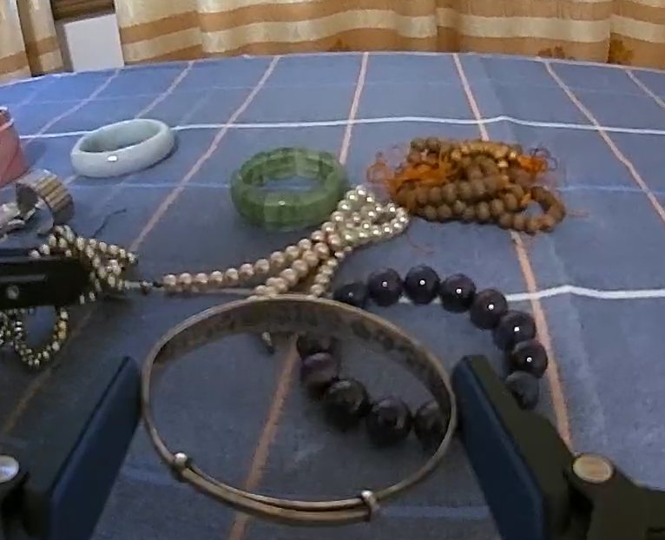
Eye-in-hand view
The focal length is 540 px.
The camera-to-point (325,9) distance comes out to 79.3cm.
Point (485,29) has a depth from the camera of 77.1cm.
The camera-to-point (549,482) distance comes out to 7.5cm.
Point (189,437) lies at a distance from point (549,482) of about 11.2cm.
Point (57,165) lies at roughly 34.1cm from the camera.
